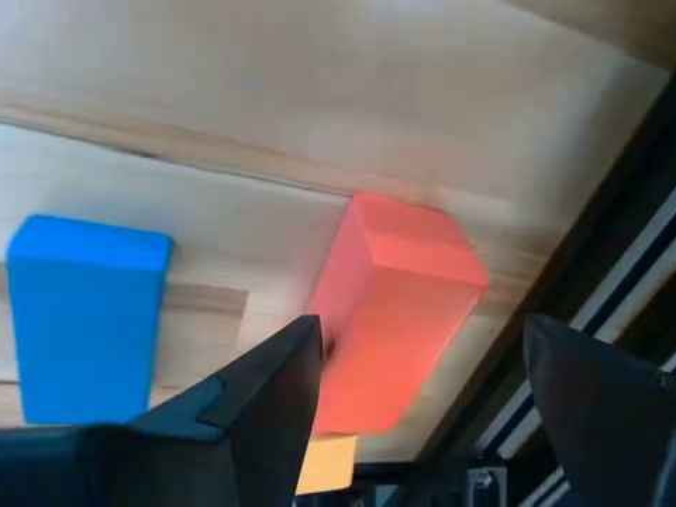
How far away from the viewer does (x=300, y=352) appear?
8.9 centimetres

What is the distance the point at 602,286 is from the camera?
0.121 m

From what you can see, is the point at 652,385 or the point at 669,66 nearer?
the point at 652,385

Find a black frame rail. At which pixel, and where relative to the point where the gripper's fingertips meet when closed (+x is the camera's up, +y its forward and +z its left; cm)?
[658,254], offset (1.9, 0.8, -6.5)

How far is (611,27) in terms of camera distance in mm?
93

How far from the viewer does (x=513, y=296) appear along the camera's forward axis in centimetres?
14.3

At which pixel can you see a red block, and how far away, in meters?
[390,310], 0.101 meters

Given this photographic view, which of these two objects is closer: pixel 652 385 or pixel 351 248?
pixel 652 385

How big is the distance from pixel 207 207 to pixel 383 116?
0.147ft

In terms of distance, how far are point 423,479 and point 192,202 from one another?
149 mm

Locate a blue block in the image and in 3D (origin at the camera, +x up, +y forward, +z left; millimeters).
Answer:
(86, 317), at (-14, 106, 55)

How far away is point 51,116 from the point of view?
0.091m

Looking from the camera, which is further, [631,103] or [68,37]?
[631,103]

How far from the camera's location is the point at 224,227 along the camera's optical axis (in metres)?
0.112

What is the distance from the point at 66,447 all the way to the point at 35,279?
0.241 ft

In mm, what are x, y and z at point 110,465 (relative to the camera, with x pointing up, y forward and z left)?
(-18, 40, 19)

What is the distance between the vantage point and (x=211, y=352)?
13.9 centimetres

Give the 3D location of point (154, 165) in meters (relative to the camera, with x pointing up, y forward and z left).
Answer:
(0.018, 0.100, 0.038)

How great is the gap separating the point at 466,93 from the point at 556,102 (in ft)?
0.077

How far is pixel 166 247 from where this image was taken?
0.356 feet
